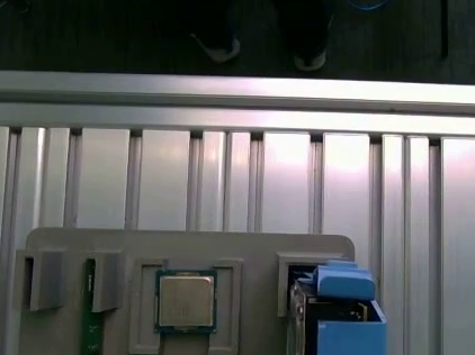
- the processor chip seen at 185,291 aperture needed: 3.4 cm
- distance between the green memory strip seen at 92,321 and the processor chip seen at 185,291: 5.5 cm
